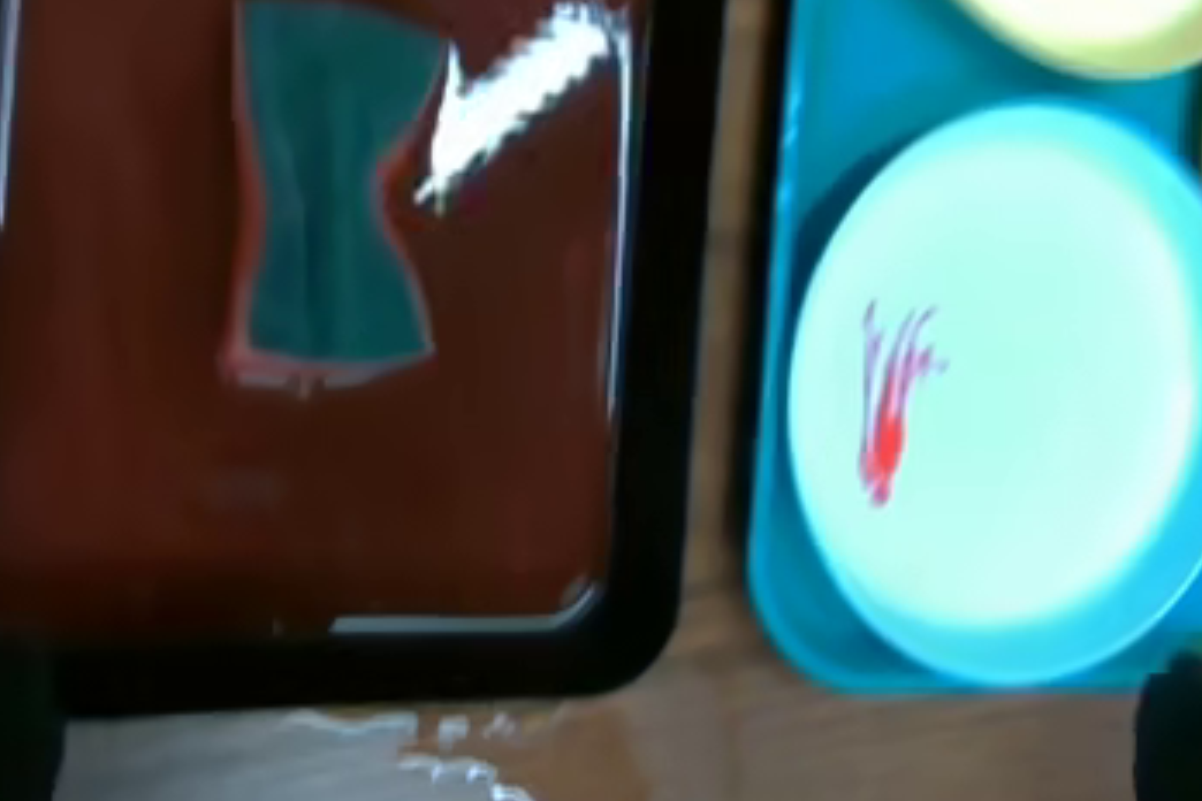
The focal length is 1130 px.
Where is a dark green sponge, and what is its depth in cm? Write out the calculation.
Location: (329, 181)
Edge pixels: (329, 386), (345, 6)
Size in the image = sqrt((345 - 329)^2 + (386 - 6)^2) = 380 px
True size ≈ 9.8 cm
Distance from the camera = focal length * true size / size in the image = 1130 * 9.8 / 380 = 29.1 cm
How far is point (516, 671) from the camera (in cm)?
30.9
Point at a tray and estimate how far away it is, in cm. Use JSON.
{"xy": [789, 561], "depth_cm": 34.9}
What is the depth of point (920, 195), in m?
0.36
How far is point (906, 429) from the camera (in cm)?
36.3
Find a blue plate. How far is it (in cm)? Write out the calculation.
Location: (1013, 395)
Edge pixels: (1020, 105), (1020, 685)
Size in the image = 685 - 105 = 580 px
True size ≈ 19.1 cm
Distance from the camera = focal length * true size / size in the image = 1130 * 19.1 / 580 = 37.2 cm
